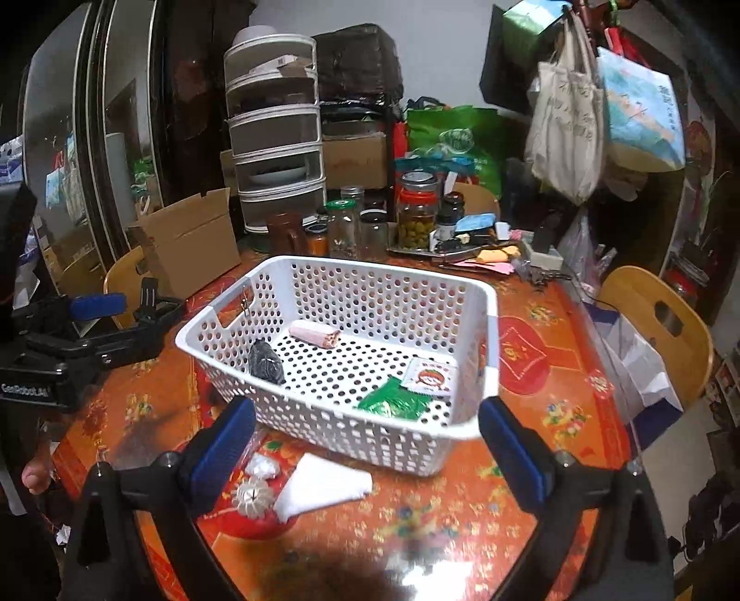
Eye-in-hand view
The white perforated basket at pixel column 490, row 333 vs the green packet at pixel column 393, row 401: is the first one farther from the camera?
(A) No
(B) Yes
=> (A) No
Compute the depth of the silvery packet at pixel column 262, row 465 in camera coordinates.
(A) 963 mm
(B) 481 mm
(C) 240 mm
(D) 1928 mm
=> (C) 240 mm
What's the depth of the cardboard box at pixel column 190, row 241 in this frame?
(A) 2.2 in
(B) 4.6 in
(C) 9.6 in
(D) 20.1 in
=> (D) 20.1 in
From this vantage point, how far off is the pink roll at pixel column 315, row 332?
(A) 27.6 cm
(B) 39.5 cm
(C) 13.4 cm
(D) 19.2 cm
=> (B) 39.5 cm
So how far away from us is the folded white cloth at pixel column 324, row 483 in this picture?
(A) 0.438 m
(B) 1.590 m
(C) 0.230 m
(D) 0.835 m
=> (C) 0.230 m
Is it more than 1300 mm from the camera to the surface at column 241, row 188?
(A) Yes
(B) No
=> (B) No
